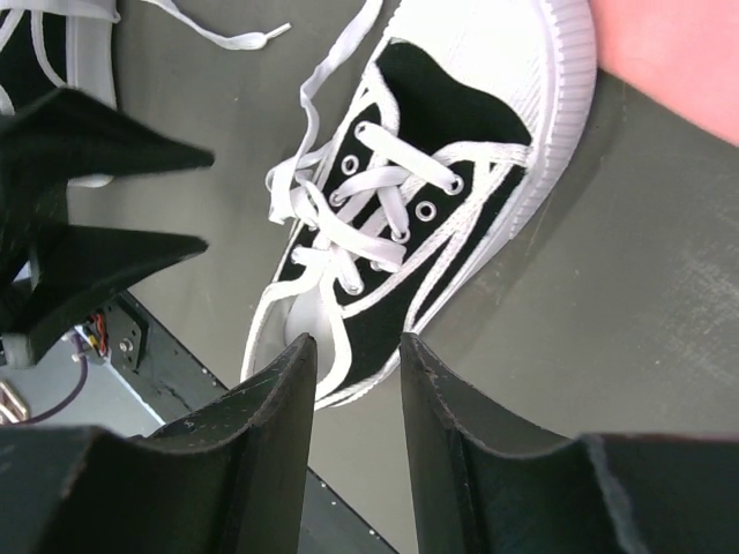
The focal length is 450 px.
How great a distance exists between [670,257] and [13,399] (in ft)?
3.040

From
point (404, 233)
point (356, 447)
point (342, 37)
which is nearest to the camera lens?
point (404, 233)

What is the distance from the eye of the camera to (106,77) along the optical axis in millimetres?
338

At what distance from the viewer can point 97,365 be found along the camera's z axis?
533 millimetres

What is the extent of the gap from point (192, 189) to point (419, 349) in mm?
280

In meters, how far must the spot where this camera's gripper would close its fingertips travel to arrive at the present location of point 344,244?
0.044

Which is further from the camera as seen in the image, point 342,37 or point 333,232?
point 342,37

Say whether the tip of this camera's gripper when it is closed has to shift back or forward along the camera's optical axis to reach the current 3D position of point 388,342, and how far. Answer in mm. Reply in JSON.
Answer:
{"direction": "forward", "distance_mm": 72}

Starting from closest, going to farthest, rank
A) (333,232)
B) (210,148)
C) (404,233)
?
(333,232) < (404,233) < (210,148)

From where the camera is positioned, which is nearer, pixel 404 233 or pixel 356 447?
pixel 404 233

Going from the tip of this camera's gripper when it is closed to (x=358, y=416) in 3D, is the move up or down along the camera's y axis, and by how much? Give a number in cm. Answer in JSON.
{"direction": "down", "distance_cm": 7.9}

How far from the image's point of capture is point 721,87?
15.8 centimetres

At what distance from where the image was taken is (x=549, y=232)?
217mm

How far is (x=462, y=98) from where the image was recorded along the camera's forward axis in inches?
7.11

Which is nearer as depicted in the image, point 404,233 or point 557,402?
point 404,233

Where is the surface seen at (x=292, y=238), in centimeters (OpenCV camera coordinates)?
(-3.5, -1.9, 20.7)

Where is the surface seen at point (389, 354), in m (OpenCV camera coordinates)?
(0.010, 0.038, 0.234)

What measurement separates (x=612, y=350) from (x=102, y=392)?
0.571 m

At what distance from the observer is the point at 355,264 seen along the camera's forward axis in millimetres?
189

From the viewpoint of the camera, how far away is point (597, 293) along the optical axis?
8.43 inches

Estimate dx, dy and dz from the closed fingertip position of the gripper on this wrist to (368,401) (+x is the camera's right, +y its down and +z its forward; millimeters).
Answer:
(3, 65, 170)

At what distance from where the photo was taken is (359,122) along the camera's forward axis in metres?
0.194

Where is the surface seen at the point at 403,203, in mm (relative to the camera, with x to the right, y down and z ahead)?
(14, -33, 193)

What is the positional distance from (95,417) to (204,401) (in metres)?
0.267

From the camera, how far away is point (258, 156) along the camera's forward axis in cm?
29.9

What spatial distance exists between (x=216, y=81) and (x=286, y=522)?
28.7 centimetres

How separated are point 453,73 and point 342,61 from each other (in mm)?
74
